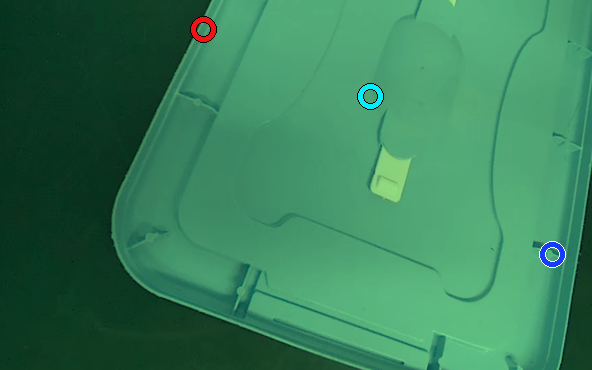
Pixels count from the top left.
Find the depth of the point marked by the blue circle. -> about 256mm
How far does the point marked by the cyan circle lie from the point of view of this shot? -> about 267mm
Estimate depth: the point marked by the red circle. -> about 255mm
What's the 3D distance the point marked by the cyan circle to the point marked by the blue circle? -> about 142mm
